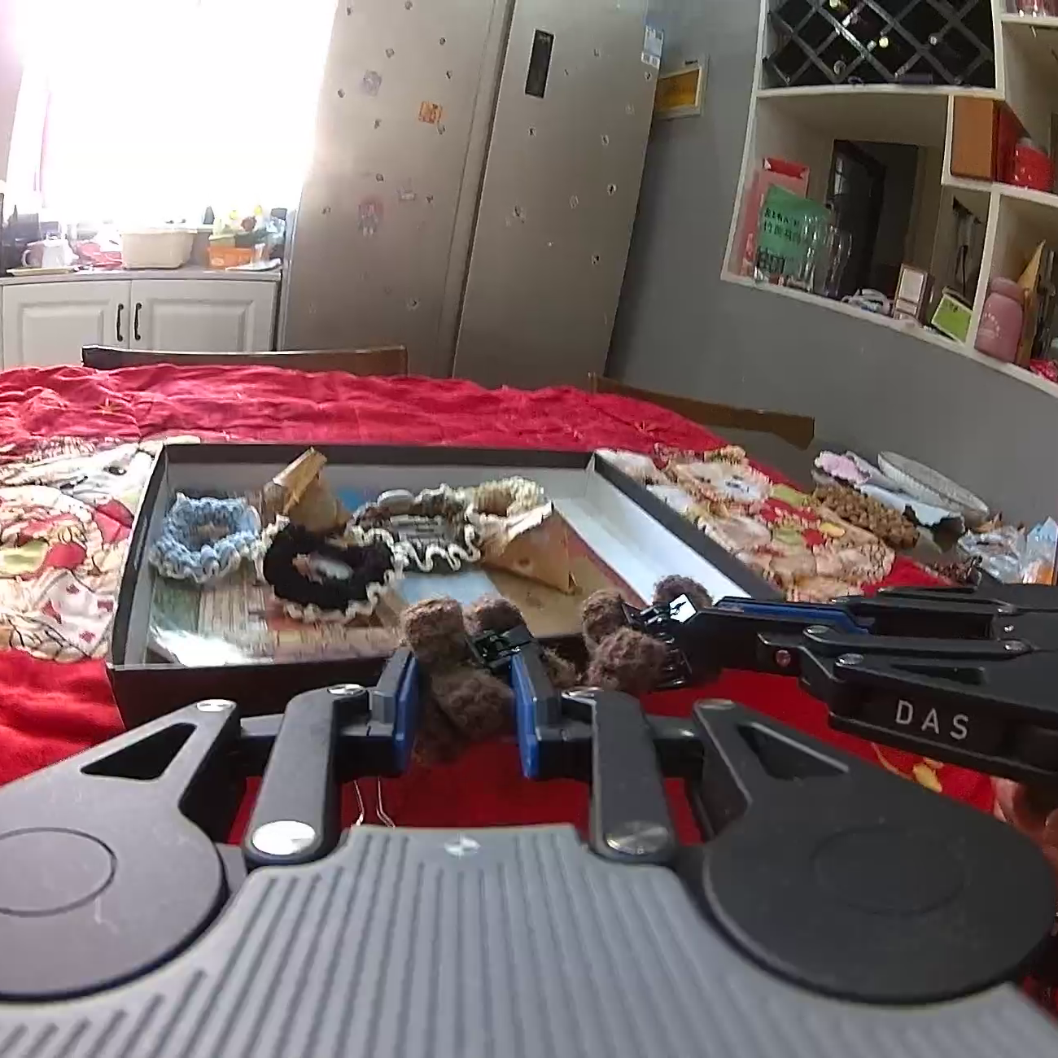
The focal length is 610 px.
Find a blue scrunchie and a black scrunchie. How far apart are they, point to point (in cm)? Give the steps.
Blue scrunchie: at (210, 534), depth: about 30.4 cm
Black scrunchie: at (369, 560), depth: about 28.5 cm
Gap across the image: about 9.1 cm
Depth gap = 30.4 - 28.5 = 1.9 cm
Straight-line distance = sqrt(gap across the image^2 + depth gap^2) = sqrt(9.1^2 + 1.9^2) = 9.3 cm
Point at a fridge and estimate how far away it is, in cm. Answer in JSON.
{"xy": [463, 225], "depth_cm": 140.0}
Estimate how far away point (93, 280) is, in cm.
145.1
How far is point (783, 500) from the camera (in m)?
0.557
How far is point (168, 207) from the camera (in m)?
1.781
